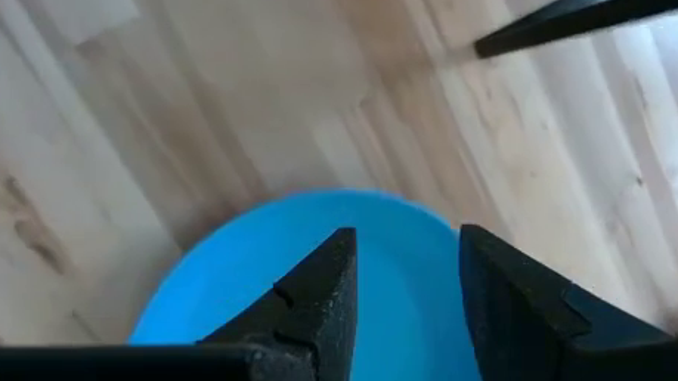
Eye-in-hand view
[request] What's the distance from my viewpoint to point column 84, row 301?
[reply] 24.4 centimeters
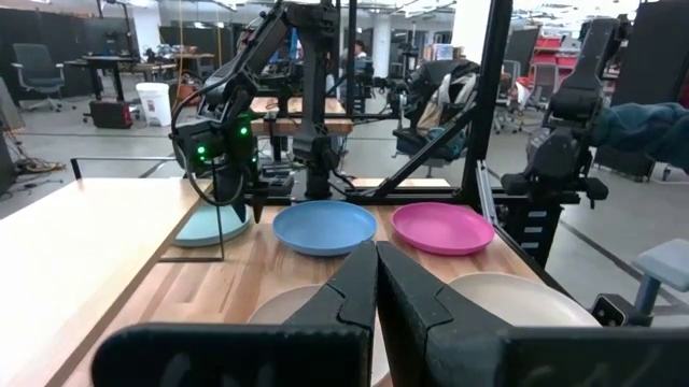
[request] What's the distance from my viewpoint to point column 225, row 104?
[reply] 56.8 centimeters
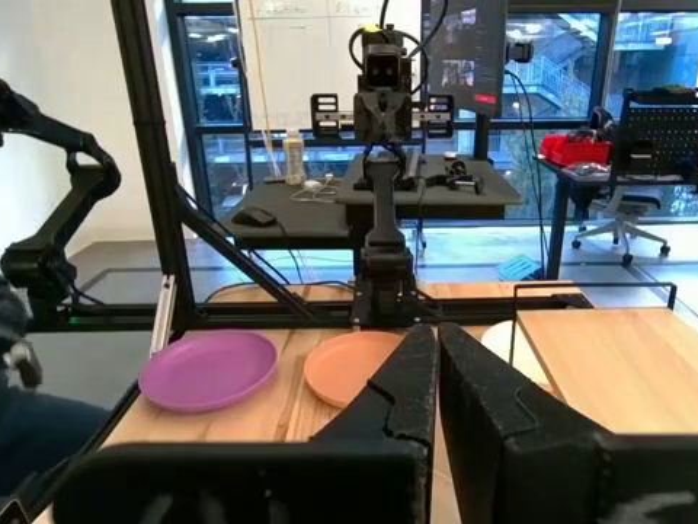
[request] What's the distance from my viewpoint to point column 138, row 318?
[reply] 88.6 centimeters
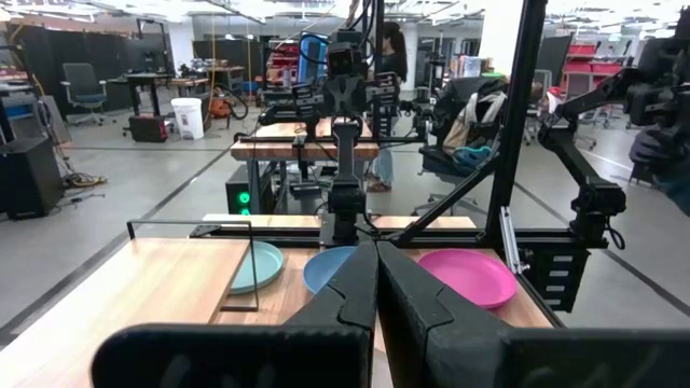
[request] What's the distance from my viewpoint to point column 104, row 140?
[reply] 495.9 centimeters
